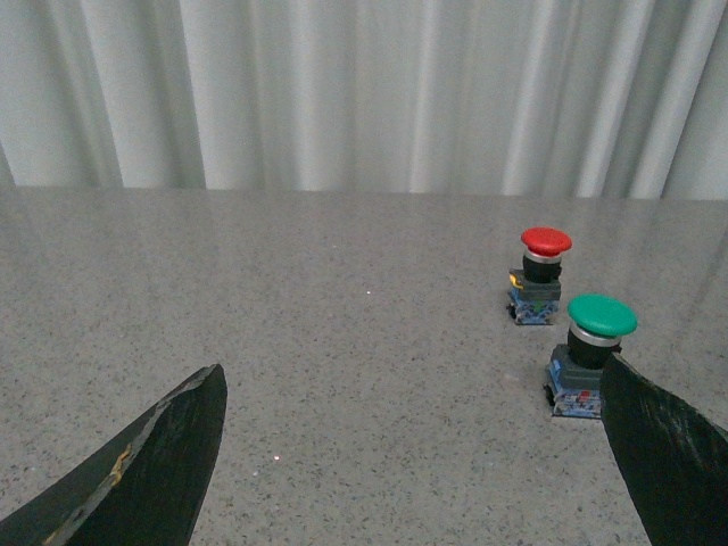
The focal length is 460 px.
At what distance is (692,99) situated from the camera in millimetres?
607

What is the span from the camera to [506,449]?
0.27m

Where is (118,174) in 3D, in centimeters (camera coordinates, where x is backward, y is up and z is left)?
(-70.3, 16.4, 38.2)

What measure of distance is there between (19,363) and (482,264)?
0.41 metres

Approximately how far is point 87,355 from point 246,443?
16.0 centimetres

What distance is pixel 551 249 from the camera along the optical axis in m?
0.34

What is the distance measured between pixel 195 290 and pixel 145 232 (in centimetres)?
16.9

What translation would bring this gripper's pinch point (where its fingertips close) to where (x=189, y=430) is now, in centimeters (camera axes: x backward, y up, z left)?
(2.1, -0.6, 4.0)

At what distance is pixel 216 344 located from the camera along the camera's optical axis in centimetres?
35.7

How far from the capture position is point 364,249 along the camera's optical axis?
503mm

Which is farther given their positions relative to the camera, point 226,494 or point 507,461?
point 507,461

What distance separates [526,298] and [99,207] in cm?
55.8

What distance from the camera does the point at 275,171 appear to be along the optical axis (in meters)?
0.70

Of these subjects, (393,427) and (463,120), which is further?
(463,120)

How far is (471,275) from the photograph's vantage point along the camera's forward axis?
45.6cm

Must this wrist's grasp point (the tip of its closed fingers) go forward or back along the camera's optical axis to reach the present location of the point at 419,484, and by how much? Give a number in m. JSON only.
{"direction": "forward", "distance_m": 0.148}

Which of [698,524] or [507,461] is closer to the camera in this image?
[698,524]

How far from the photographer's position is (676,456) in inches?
3.05

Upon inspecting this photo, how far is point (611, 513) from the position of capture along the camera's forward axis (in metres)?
0.24

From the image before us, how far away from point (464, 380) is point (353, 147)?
0.45 m

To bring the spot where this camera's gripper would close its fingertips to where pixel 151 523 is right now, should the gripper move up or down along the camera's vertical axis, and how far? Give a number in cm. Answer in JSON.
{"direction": "down", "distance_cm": 1.7}

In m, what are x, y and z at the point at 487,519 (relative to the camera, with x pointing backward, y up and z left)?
(-0.233, -0.124, -0.064)

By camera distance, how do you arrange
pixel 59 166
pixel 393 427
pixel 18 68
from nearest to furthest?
pixel 393 427 < pixel 18 68 < pixel 59 166

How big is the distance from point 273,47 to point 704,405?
2.013 feet

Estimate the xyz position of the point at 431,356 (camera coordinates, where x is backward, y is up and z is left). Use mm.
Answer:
(-345, -58, -52)

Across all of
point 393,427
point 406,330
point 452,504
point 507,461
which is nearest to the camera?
point 452,504

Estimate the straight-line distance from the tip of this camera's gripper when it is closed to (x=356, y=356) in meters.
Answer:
0.25
